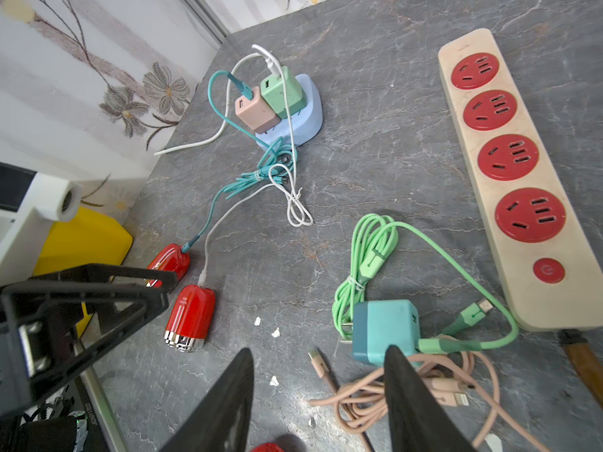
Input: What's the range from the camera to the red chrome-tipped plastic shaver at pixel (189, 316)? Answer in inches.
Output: 12.3 in
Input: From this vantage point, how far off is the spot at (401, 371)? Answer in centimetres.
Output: 8.0 cm
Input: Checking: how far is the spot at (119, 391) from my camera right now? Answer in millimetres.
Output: 388 mm
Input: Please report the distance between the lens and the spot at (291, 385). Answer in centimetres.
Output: 24.5 cm
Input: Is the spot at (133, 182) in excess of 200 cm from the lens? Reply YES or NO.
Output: NO
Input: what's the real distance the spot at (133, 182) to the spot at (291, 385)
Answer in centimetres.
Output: 61.5 cm
